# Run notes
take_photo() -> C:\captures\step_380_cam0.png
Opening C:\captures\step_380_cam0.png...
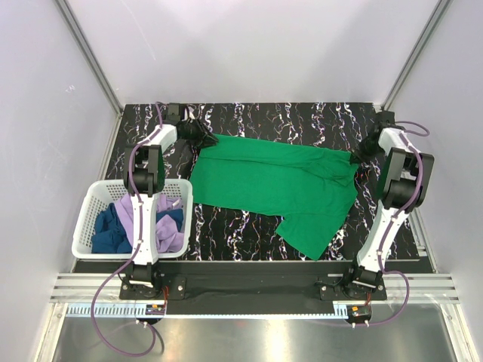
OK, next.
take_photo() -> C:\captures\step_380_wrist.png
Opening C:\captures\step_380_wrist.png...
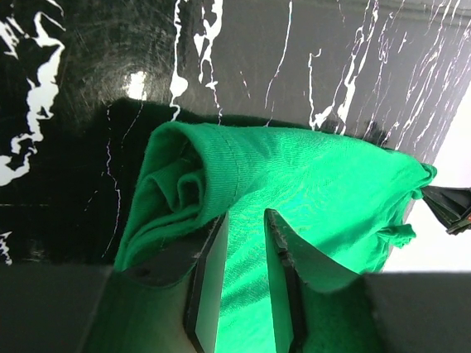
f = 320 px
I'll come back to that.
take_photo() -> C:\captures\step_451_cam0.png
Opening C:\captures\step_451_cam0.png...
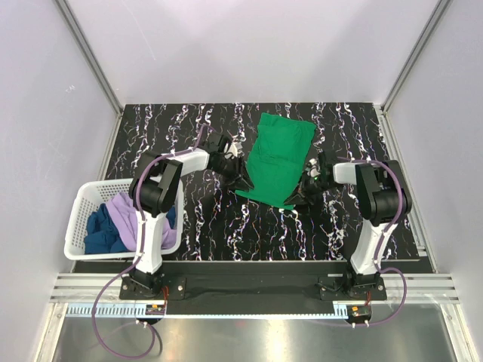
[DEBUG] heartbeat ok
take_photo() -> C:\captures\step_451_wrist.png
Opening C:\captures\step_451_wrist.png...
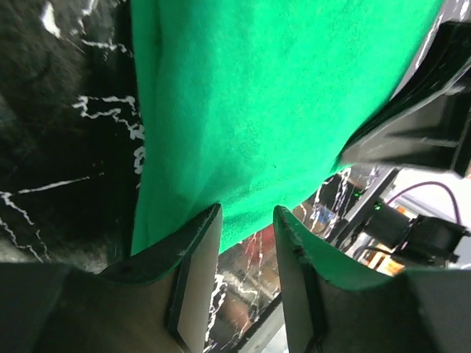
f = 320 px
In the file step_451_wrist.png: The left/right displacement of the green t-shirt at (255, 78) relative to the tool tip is 0.005 m to the right.
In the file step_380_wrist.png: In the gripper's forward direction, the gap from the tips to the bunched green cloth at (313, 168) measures 0.055 m.
